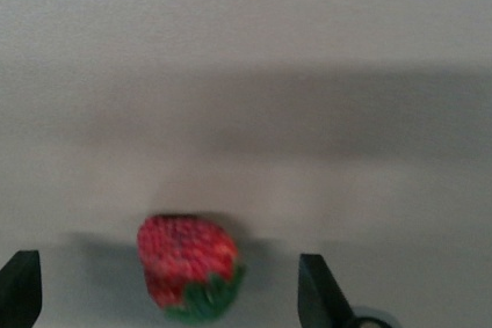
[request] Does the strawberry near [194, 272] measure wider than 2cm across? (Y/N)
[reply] Y
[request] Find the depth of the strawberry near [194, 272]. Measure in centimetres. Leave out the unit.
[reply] 14.4
